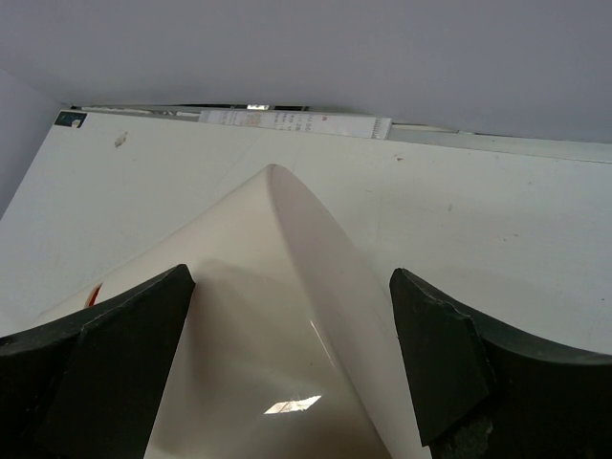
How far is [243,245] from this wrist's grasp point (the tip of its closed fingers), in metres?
0.023

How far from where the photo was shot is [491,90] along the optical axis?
34.9 cm

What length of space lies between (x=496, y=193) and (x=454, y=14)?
0.162m

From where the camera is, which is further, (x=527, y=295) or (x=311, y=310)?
(x=527, y=295)

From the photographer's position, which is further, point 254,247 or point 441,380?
point 254,247

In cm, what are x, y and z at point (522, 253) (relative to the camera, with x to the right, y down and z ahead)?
(19.1, 1.6, 32.8)

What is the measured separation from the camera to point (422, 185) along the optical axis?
1.279ft

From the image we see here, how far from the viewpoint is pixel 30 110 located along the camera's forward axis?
80.2cm

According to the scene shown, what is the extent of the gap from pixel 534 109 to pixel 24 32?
727 millimetres

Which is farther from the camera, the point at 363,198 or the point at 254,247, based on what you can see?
the point at 363,198

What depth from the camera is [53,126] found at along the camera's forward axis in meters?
0.799

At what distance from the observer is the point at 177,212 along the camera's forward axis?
53.7 centimetres

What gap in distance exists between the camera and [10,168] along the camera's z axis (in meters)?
0.793

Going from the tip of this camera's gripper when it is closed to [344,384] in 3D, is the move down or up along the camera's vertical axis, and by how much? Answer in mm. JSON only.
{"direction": "down", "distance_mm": 33}

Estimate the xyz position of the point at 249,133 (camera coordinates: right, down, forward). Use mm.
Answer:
(-81, -144, 529)

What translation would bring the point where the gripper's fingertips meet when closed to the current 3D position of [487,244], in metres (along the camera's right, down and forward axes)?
(0.173, -0.008, 0.194)

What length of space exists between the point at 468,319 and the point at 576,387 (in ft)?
0.135

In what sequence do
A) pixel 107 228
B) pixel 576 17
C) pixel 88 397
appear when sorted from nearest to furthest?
1. pixel 88 397
2. pixel 576 17
3. pixel 107 228

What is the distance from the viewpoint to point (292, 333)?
13.4 centimetres

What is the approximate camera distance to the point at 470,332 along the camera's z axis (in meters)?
0.085

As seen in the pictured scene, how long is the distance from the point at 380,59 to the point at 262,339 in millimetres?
325

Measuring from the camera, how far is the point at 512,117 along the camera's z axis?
0.371 metres

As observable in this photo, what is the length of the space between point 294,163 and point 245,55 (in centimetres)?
14.0

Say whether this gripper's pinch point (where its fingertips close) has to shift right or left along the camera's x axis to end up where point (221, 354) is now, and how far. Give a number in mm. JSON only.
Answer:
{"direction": "left", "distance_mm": 26}

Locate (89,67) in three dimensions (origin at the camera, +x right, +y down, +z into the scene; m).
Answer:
(-0.367, -0.284, 0.626)

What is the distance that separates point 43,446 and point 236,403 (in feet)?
0.235

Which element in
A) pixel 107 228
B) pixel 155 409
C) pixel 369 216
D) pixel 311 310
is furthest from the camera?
pixel 107 228
